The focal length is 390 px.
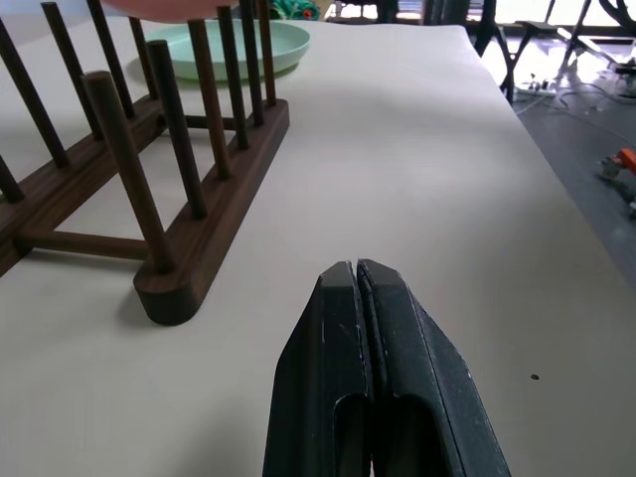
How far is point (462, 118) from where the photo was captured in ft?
1.137

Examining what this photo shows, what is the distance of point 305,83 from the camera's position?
413 millimetres

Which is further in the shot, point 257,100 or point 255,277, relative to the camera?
point 257,100

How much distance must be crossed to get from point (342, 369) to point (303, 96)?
36.1 centimetres

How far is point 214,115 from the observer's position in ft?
0.686

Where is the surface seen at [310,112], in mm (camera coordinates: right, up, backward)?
(-7, 115, -356)

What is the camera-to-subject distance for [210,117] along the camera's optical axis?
21.0 centimetres

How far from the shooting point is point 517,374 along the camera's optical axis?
0.504ft

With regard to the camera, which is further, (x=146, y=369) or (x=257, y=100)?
(x=257, y=100)

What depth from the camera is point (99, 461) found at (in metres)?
0.131

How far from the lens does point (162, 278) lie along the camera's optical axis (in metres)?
0.169

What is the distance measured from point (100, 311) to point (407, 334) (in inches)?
6.37

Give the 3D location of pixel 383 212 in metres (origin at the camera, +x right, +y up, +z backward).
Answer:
(0.039, 0.017, -0.239)

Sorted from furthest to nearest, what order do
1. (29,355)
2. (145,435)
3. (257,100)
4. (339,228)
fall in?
1. (257,100)
2. (339,228)
3. (29,355)
4. (145,435)

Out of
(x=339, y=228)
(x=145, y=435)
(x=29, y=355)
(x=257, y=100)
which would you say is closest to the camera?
(x=145, y=435)

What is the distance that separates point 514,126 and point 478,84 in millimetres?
106

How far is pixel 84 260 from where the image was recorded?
207 mm

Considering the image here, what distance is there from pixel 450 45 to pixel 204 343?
21.34 inches

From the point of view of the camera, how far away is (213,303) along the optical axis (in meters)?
0.184

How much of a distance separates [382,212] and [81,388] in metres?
0.174

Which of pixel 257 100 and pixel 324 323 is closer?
pixel 324 323

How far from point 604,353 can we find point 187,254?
18.3 cm

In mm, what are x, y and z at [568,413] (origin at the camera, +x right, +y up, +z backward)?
(91, -63, -141)
